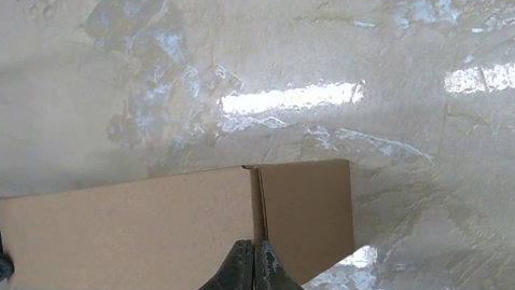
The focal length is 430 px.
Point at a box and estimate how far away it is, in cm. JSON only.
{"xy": [150, 237], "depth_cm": 17.2}
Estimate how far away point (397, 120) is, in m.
0.210
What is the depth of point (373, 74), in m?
0.214
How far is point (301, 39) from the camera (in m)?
0.232
